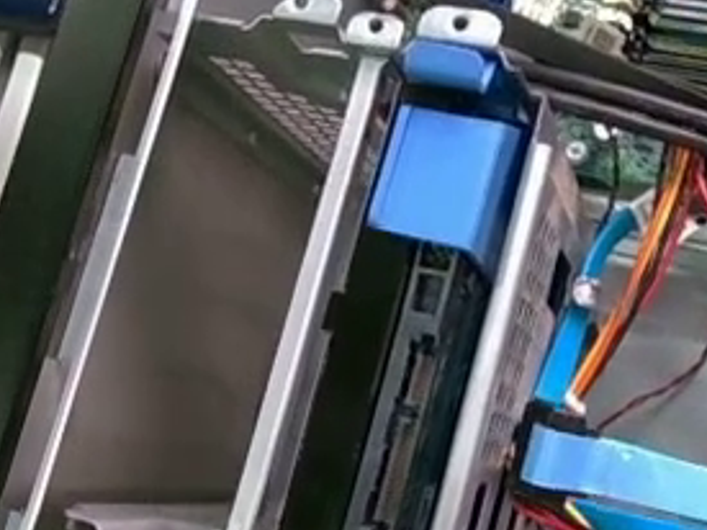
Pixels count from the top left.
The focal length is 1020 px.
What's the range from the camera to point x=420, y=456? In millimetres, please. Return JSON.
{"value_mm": 204}
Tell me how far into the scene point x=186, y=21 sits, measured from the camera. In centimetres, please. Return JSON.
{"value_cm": 21.9}
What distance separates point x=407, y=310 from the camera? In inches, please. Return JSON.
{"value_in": 8.0}
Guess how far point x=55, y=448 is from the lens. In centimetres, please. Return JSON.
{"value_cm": 20.6}
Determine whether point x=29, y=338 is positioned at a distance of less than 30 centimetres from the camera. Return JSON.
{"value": true}
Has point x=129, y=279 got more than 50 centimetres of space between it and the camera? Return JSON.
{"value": false}
